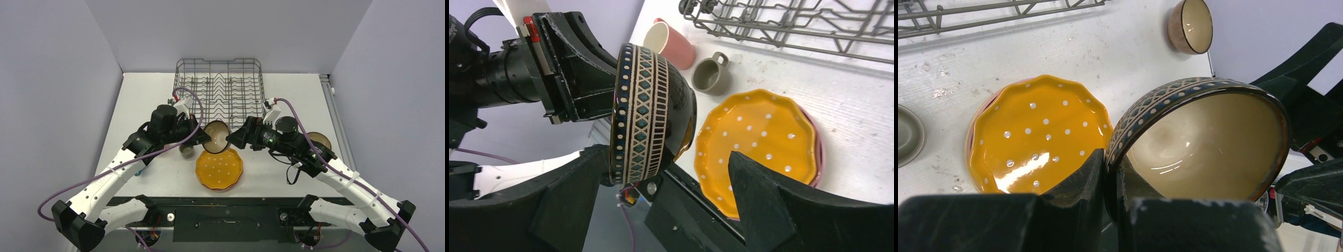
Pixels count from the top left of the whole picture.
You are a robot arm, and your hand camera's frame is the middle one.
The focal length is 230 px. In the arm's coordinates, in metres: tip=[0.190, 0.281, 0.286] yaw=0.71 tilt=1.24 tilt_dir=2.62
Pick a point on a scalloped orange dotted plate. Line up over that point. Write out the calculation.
Scalloped orange dotted plate: at (759, 141)
Where the gripper would land: (665, 153)
Error right in the picture ≈ -0.033 m (measured in the arm's xy plane; from this camera angle, the point appears right of the landing spot)
Error up in the picture ≈ 0.036 m
Picture right, in the arm's axes = (cos(yaw), sin(yaw)) = (cos(0.71), sin(0.71)) = (0.758, 0.652)
Picture up, in the arm's axes = (-sin(yaw), cos(yaw)) = (-0.652, 0.758)
Move = error right × picture right + error up × picture up = -0.033 × (0.758, 0.652) + 0.036 × (-0.652, 0.758) = (-0.048, 0.006) m
Target = tip + move = (0.190, 0.281) + (-0.048, 0.006) = (0.142, 0.287) m
Length of the move = √((-0.048)² + 0.006²) = 0.048 m
Lined up before the move (within 0.02 m)? 0.048 ≥ 0.02, so no
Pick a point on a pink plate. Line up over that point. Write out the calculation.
Pink plate: at (817, 152)
Where the gripper would land: (665, 153)
Error right in the picture ≈ 0.044 m
Error up in the picture ≈ 0.014 m
Picture right, in the arm's axes = (cos(yaw), sin(yaw)) = (cos(0.71), sin(0.71)) = (0.758, 0.652)
Picture up, in the arm's axes = (-sin(yaw), cos(yaw)) = (-0.652, 0.758)
Move = error right × picture right + error up × picture up = 0.044 × (0.758, 0.652) + 0.014 × (-0.652, 0.758) = (0.024, 0.039) m
Target = tip + move = (0.190, 0.281) + (0.024, 0.039) = (0.214, 0.320) m
Length of the move = √(0.024² + 0.039²) = 0.046 m
Lined up before the move (within 0.02 m)? 0.046 ≥ 0.02, so no
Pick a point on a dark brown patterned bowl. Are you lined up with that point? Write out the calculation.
Dark brown patterned bowl: at (651, 113)
Where the gripper would land: (665, 153)
Error right in the picture ≈ 0.003 m
Error up in the picture ≈ 0.022 m
Picture right, in the arm's axes = (cos(yaw), sin(yaw)) = (cos(0.71), sin(0.71)) = (0.758, 0.652)
Picture up, in the arm's axes = (-sin(yaw), cos(yaw)) = (-0.652, 0.758)
Move = error right × picture right + error up × picture up = 0.003 × (0.758, 0.652) + 0.022 × (-0.652, 0.758) = (-0.012, 0.019) m
Target = tip + move = (0.190, 0.281) + (-0.012, 0.019) = (0.178, 0.300) m
Length of the move = √((-0.012)² + 0.019²) = 0.022 m
Lined up (within 0.02 m)? 0.022 ≥ 0.02, so no
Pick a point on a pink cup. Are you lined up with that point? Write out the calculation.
Pink cup: at (671, 45)
Where the gripper would land: (665, 153)
Error right in the picture ≈ -0.178 m (measured in the arm's xy plane; from this camera angle, the point appears right of the landing spot)
Error up in the picture ≈ 0.247 m
Picture right, in the arm's axes = (cos(yaw), sin(yaw)) = (cos(0.71), sin(0.71)) = (0.758, 0.652)
Picture up, in the arm's axes = (-sin(yaw), cos(yaw)) = (-0.652, 0.758)
Move = error right × picture right + error up × picture up = -0.178 × (0.758, 0.652) + 0.247 × (-0.652, 0.758) = (-0.296, 0.071) m
Target = tip + move = (0.190, 0.281) + (-0.296, 0.071) = (-0.106, 0.352) m
Length of the move = √((-0.296)² + 0.071²) = 0.304 m
Lined up (within 0.02 m)? 0.304 ≥ 0.02, so no
